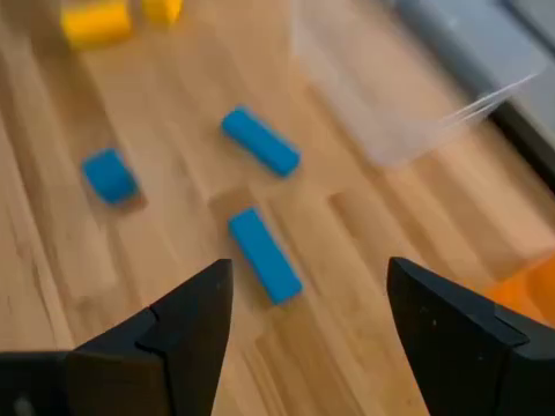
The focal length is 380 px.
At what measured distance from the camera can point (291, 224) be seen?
316mm

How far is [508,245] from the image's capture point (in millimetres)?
316

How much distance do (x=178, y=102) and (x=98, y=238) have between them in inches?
5.74

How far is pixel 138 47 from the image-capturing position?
1.252 ft

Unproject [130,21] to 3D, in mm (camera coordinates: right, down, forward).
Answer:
(-149, -189, 378)

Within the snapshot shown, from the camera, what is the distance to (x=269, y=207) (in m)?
0.321

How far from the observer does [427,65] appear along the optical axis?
1.263ft

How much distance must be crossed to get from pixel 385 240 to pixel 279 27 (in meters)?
0.253

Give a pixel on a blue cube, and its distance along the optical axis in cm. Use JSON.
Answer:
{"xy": [111, 177], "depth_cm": 29.4}

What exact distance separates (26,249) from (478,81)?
0.426 metres

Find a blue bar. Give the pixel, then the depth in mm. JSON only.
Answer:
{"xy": [266, 254], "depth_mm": 289}

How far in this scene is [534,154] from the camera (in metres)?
0.339

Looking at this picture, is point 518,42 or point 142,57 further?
point 142,57

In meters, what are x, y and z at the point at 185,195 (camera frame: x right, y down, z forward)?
(-0.079, -0.010, 0.322)

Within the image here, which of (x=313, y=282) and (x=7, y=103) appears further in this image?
(x=7, y=103)

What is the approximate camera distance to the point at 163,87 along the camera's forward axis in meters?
0.364

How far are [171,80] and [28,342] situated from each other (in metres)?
0.256

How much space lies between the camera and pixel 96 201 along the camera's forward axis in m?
0.317
